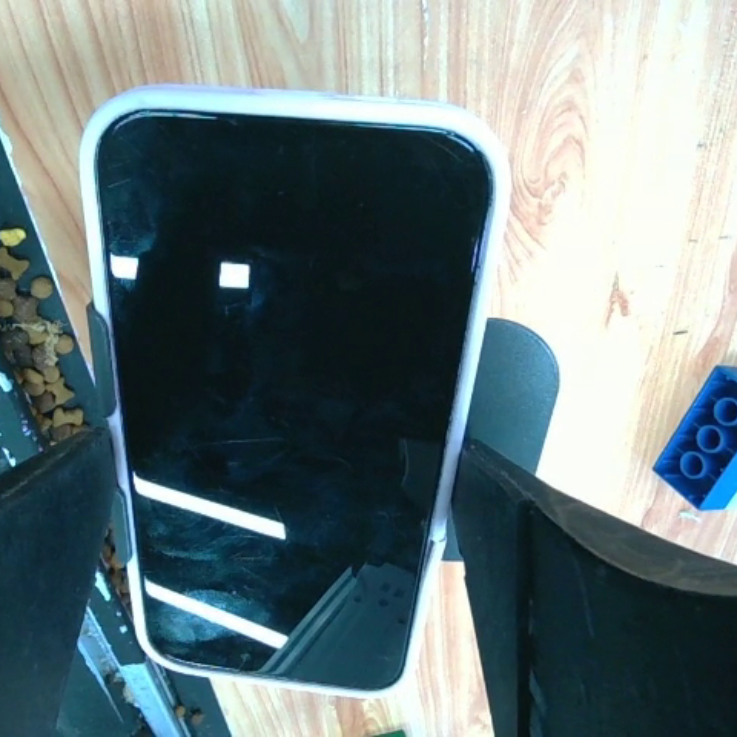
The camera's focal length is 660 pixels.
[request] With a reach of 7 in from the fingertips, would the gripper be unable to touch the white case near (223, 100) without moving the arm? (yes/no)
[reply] no
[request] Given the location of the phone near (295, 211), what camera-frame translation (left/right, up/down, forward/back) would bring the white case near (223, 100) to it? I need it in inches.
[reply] right by 0.5 in, then down by 0.7 in, then forward by 0.2 in
